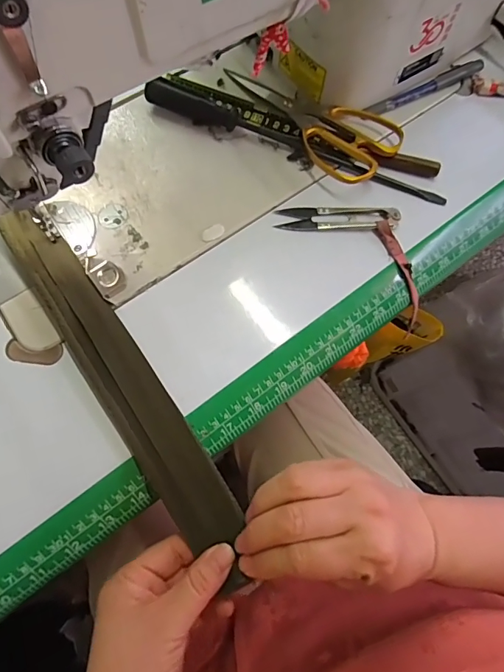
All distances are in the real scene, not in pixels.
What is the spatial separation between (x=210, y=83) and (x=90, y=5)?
9.49 inches

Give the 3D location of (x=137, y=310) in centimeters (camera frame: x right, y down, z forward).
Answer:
(-8.8, -2.0, 33.7)

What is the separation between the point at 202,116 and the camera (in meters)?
0.39

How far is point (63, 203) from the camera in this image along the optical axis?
36.8 centimetres

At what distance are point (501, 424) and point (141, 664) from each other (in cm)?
64.7

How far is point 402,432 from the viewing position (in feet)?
3.45

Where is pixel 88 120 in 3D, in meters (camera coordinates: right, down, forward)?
(-0.097, -0.128, 0.252)

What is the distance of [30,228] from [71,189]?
5.2cm

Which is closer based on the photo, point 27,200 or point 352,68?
point 27,200

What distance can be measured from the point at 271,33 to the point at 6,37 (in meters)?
0.17

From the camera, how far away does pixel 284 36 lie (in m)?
0.28

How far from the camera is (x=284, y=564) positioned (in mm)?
251

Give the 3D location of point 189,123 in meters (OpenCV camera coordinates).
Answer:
(-0.058, -0.197, 0.393)

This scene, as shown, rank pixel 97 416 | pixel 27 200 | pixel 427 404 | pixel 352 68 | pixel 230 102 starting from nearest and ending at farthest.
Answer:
pixel 27 200 < pixel 97 416 < pixel 352 68 < pixel 230 102 < pixel 427 404

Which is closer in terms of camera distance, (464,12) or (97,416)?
(97,416)

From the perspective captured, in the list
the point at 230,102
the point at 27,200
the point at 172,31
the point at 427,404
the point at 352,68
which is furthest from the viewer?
the point at 427,404

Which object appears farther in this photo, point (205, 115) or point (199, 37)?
point (205, 115)

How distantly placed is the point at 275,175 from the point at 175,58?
162 millimetres

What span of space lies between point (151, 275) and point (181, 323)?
4.8 centimetres

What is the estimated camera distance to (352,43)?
0.34 m

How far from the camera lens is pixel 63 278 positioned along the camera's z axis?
0.33m

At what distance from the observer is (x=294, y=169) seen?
15.14 inches

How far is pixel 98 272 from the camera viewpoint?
34.1 cm
